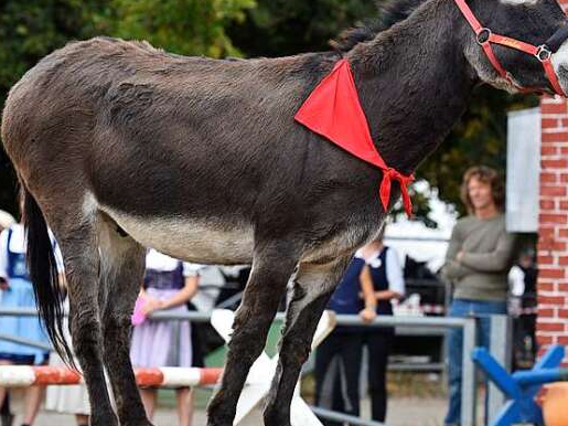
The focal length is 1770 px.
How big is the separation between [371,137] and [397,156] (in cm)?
13

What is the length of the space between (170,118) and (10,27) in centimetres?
1432

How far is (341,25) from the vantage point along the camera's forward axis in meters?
22.4

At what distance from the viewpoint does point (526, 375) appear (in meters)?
12.3

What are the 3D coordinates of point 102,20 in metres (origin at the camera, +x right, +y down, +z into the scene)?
(-2.03, -2.14, 19.82)

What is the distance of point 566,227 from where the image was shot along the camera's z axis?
13472 millimetres

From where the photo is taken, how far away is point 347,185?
21.4 ft

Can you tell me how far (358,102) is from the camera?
21.8ft

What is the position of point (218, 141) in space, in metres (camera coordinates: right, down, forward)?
(-0.24, -0.27, 6.63)

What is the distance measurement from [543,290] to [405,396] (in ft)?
31.5

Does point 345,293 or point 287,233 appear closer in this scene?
point 287,233

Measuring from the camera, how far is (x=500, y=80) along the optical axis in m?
6.50

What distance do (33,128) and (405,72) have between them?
1.49m

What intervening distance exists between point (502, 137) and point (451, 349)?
38.7 ft

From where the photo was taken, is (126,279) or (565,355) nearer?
(126,279)

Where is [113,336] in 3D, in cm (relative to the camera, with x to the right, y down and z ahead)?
(-68, 49, 703)

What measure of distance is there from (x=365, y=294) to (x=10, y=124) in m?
6.82

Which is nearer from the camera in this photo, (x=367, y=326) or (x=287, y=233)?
(x=287, y=233)

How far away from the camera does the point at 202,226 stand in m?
6.68

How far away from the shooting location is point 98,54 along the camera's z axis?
7.10 metres

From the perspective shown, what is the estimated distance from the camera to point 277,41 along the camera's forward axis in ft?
77.2
